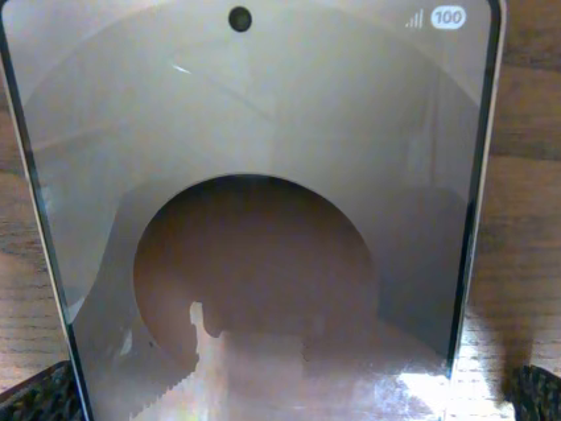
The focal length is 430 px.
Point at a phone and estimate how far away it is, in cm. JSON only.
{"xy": [254, 132], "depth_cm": 6.8}
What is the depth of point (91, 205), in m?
0.073
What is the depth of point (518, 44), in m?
0.073
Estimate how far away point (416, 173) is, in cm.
7.0
